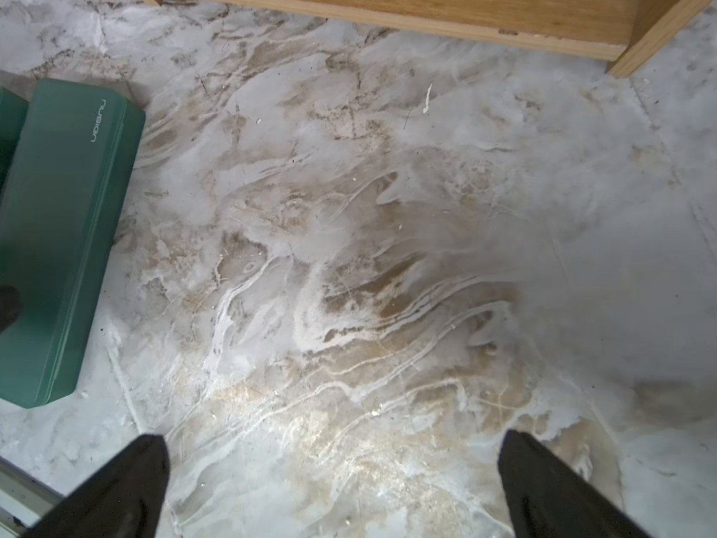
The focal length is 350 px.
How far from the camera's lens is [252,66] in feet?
0.769

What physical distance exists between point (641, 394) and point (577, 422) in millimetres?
35

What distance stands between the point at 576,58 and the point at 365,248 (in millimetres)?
161

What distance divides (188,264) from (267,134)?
0.317ft

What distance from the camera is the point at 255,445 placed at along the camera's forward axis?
219mm

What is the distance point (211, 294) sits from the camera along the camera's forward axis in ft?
0.746

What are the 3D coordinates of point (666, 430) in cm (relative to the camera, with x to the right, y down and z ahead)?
(15.7, 7.7, 19.7)

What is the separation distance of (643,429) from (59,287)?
34.4 cm

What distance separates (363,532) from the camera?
211mm

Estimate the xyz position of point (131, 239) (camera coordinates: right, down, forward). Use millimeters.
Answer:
(-158, -19, 236)

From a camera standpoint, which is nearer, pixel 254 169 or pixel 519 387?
pixel 519 387

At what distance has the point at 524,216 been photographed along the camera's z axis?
210 millimetres

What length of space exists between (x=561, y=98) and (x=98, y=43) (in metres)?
0.326

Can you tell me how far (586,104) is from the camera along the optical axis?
0.210 m

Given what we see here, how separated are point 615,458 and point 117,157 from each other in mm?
336

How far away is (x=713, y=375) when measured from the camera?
19.6 centimetres

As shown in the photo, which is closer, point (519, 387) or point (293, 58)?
point (519, 387)

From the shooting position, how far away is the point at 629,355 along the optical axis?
0.658ft

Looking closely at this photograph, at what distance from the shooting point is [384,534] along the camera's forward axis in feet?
0.687

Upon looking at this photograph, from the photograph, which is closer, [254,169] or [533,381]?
[533,381]

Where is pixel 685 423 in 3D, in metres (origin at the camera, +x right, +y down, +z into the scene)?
(0.166, 0.073, 0.196)
